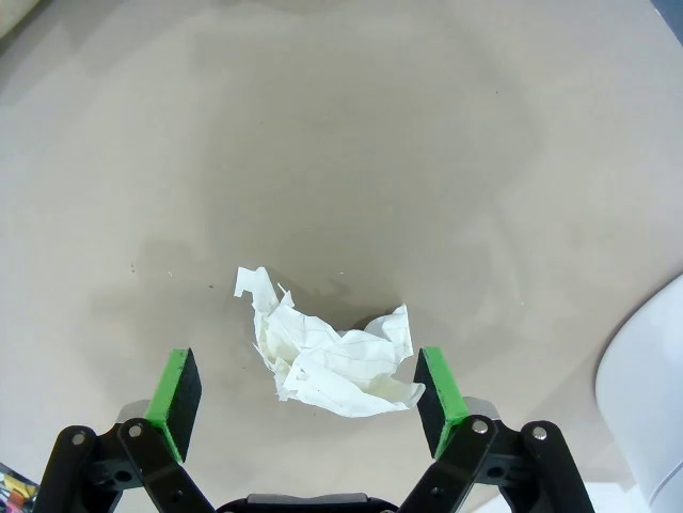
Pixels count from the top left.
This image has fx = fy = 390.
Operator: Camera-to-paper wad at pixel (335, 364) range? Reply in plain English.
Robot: The photo places the paper wad at pixel (335, 364) at a depth of 14.8 cm.
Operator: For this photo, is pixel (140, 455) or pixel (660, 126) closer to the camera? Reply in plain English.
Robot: Comparing pixel (140, 455) and pixel (660, 126), the smaller distance from the camera belongs to pixel (140, 455).
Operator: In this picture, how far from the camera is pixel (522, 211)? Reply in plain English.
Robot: Relative to the camera, pixel (522, 211) sits at a depth of 14.6 cm.
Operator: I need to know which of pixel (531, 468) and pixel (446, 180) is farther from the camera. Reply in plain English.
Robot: Of pixel (531, 468) and pixel (446, 180), the camera is farther from pixel (446, 180).
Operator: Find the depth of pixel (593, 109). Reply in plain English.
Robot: From the viewpoint of this photo, pixel (593, 109) is 12.4 cm away.
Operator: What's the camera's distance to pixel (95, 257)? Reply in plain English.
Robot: Relative to the camera, pixel (95, 257) sits at a depth of 14.9 cm.
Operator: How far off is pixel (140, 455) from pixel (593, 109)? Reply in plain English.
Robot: Pixel (593, 109) and pixel (140, 455) sit about 19.2 cm from each other.
